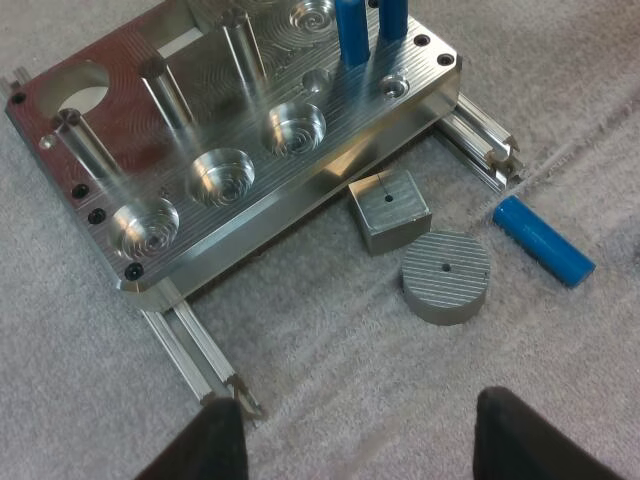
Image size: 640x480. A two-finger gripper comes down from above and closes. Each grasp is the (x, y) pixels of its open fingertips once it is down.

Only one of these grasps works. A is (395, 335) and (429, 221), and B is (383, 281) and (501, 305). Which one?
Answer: B

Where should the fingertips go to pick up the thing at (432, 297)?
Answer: [[384, 276], [504, 291]]

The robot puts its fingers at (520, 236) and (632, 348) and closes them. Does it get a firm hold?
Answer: No

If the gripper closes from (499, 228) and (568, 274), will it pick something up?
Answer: No

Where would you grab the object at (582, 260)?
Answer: [[514, 263], [563, 225]]

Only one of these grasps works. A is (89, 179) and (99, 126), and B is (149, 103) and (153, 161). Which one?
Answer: A

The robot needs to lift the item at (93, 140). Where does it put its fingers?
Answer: [[45, 160], [136, 147]]

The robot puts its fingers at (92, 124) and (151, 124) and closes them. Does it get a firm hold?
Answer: No

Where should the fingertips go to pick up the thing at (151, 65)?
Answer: [[141, 118], [201, 90]]

